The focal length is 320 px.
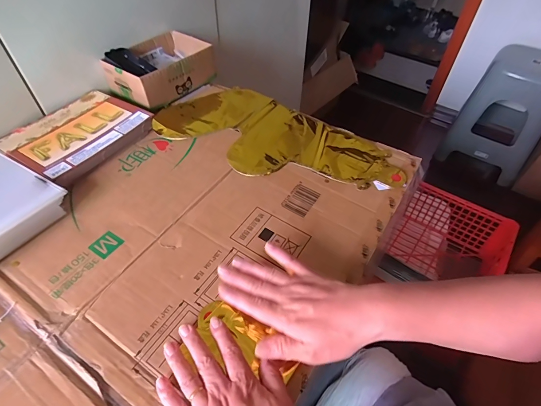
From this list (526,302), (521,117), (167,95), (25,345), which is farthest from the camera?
(521,117)

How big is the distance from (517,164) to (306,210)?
171.4cm

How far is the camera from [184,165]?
0.531 m

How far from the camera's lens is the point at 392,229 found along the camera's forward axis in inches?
37.23

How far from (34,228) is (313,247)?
37.1cm

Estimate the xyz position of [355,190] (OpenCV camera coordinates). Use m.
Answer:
(0.133, -0.019, 0.502)

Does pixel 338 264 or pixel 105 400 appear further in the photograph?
pixel 338 264

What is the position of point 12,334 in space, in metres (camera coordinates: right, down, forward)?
(-0.279, 0.142, 0.349)

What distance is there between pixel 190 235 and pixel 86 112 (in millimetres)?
347

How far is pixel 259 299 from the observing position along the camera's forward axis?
0.340 m

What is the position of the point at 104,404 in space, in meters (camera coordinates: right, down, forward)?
(-0.158, 0.193, 0.308)

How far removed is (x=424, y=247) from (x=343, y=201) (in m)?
0.557

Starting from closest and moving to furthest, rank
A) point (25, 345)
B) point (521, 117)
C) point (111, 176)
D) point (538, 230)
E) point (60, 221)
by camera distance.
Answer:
point (25, 345), point (60, 221), point (111, 176), point (538, 230), point (521, 117)

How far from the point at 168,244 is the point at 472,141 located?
184.6cm

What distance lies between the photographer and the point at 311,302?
0.323 metres

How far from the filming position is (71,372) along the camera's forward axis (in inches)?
12.82

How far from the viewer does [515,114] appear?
6.566 ft

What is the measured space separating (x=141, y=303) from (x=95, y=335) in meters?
0.054

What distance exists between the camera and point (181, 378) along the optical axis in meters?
0.311

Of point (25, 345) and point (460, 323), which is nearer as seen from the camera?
point (460, 323)

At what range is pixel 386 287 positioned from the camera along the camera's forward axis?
32.5cm

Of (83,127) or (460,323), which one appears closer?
(460,323)

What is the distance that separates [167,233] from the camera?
17.11 inches
